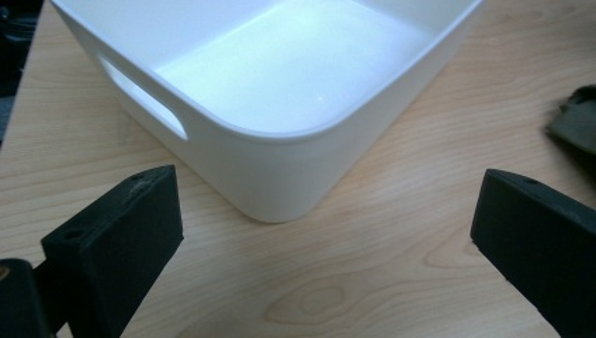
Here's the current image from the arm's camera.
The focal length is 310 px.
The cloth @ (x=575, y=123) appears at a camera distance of 22.5 centimetres.
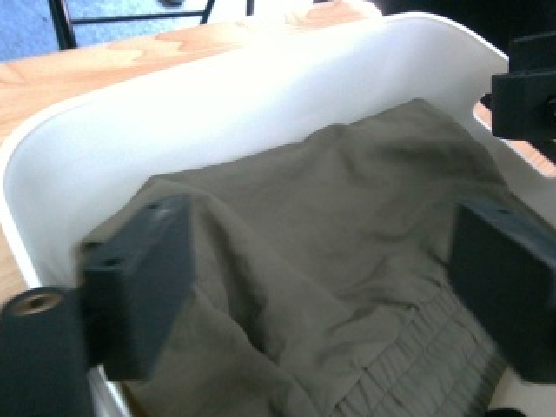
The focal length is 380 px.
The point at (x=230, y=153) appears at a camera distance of 21.4 centimetres.
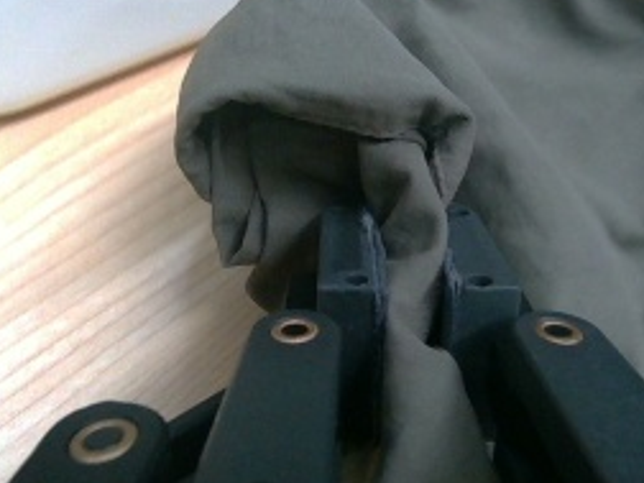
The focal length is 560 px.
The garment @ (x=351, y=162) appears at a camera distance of 10.0 centimetres.
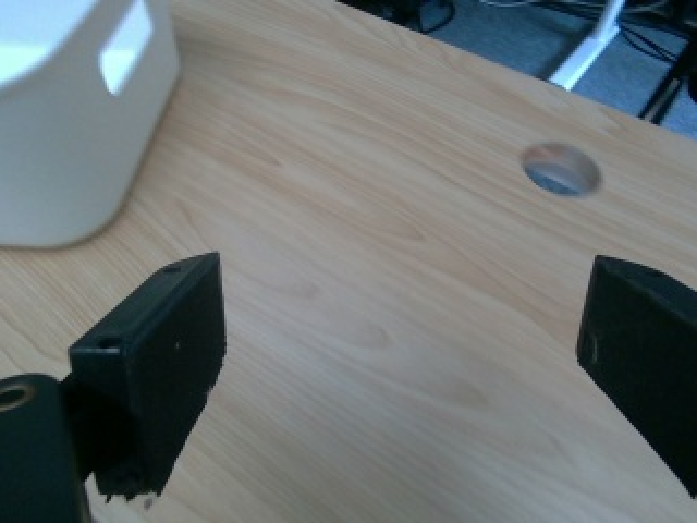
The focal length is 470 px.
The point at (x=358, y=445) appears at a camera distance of 18.8 centimetres.
